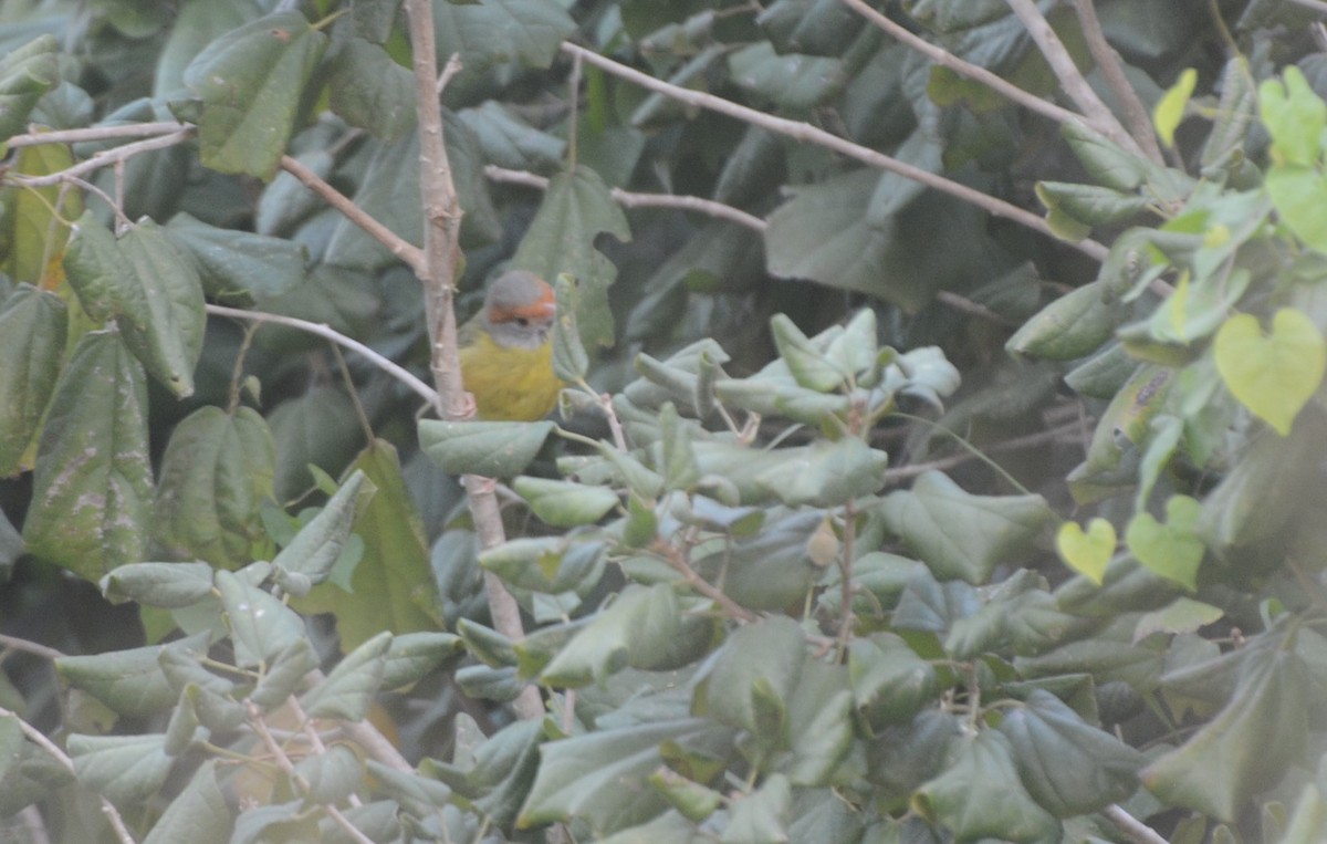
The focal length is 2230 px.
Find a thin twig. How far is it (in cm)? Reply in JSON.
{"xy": [834, 145], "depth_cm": 97.9}
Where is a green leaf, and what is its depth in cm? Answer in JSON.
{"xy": [94, 465], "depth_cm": 93.6}
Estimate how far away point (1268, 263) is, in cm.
61.8
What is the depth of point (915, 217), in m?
1.130
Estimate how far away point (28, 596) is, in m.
1.419
